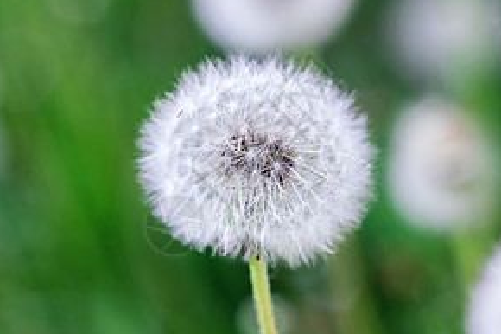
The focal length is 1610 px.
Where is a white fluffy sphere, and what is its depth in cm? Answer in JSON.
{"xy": [258, 160], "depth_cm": 30.6}
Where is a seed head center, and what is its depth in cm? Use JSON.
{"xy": [258, 158], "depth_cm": 30.6}
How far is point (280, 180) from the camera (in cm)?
30.6
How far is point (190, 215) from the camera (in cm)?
30.7
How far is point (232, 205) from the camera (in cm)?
30.3
